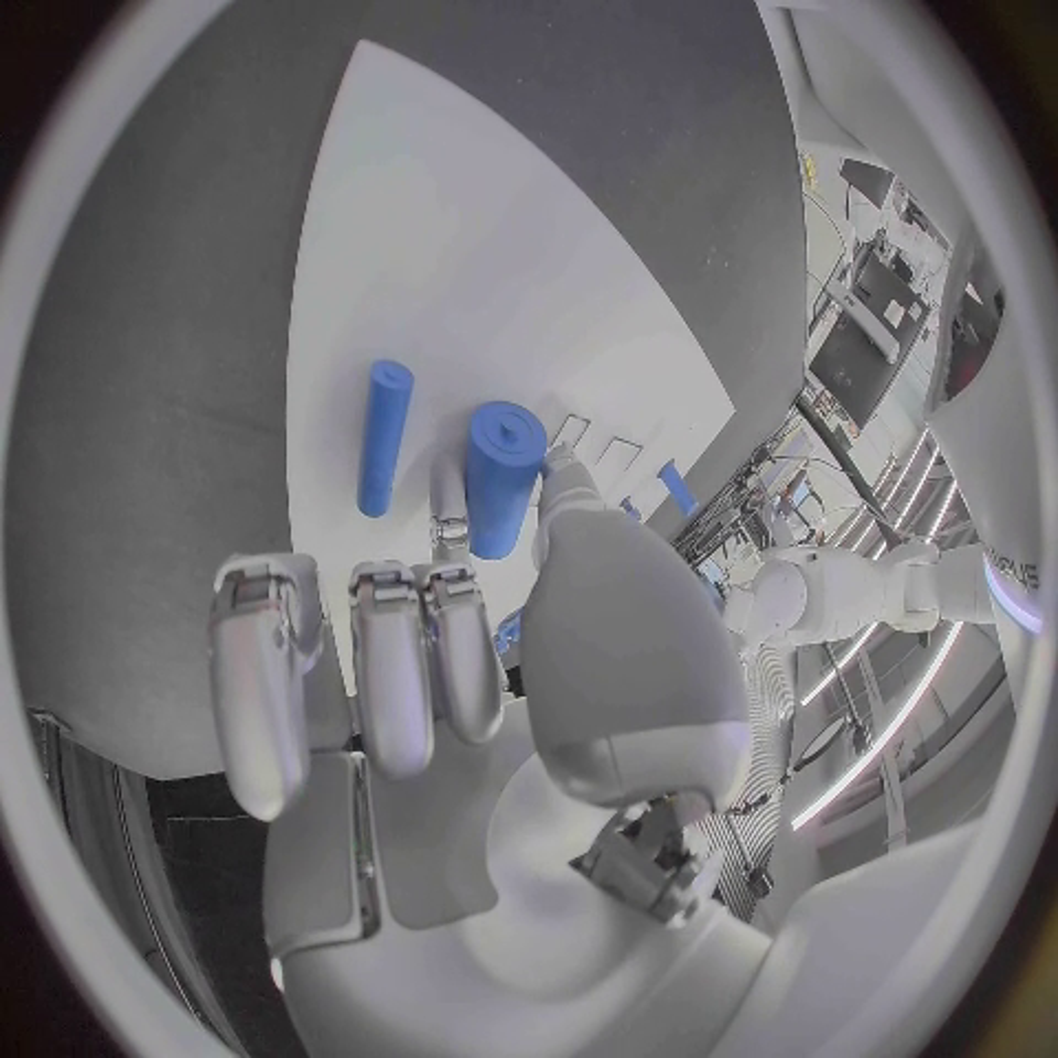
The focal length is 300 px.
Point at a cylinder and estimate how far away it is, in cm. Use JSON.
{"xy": [391, 384], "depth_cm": 8.4}
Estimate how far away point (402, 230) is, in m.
0.063
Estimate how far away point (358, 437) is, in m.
0.102
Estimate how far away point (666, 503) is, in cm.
39.3
